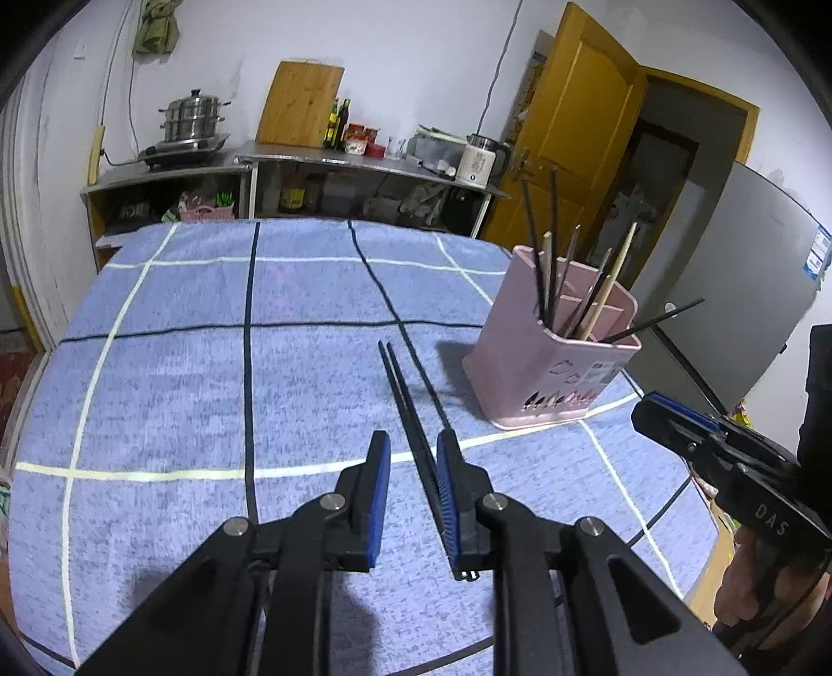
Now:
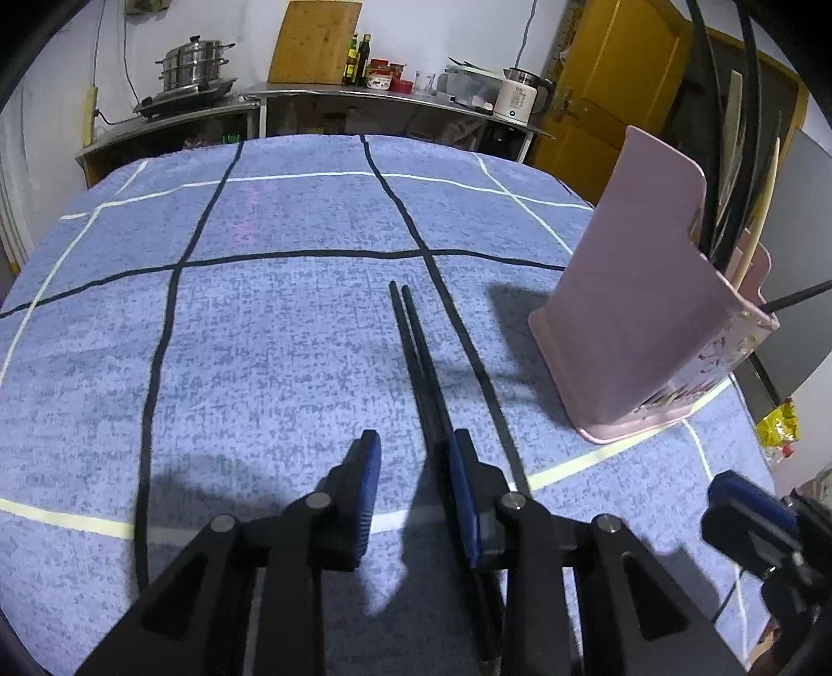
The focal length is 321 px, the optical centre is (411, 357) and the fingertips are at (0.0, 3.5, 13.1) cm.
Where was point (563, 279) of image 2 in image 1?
[482, 333]
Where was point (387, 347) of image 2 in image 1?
[380, 378]
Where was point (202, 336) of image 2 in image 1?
[273, 370]
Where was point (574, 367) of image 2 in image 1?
[486, 386]
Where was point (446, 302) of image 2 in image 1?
[412, 353]
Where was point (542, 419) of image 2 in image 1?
[467, 414]
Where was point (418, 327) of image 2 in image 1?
[397, 366]
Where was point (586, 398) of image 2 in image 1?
[495, 402]
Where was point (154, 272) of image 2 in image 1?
[228, 328]
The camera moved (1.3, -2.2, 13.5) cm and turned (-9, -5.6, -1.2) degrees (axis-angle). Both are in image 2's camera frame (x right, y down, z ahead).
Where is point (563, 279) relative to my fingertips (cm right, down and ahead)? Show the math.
Match in image 1: (482, 333)
Lens distortion: too large to triangulate
Depth ≈ 16.7 cm
Right of the camera ≈ 8.8 cm
Down from the camera ≈ -4.5 cm
Offset = (right, down, depth) − fingertips = (8.8, -4.5, 16.7) − (0.0, 3.5, 13.1) = (8.8, -8.0, 3.6) cm
Between the fingers? no
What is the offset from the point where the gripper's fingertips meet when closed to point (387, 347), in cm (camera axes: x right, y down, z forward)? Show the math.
Match in image 1: (380, 378)
Lens distortion: small
Without the rotation = (380, 378) rotated by (9, 5.6, 1.2) degrees = (412, 327)
Parallax in x = 412 − 387 = 25 px
Pixels from centre = 412 − 411 = 1 px
Depth = (focal length × move right − pixels from centre × move ahead) / parallax = (321 × 1.3 − 1 × 13.5) / 25 = (417.3 − 13.5) / 25 = 403.8 / 25 = 16.2 cm
Right of the camera = (x − centre x) × depth / focal length = (387 − 411) × 16.2 / 321 = -1.2 cm
Down from the camera = (y − centre y) × depth / focal length = (347 − 357) × 16.2 / 321 = -0.5 cm
Offset = (right, down, depth) − fingertips = (-1.2, -0.5, 16.2) − (0.0, 3.5, 13.1) = (-1.2, -4.0, 3.1) cm
Between the fingers? no
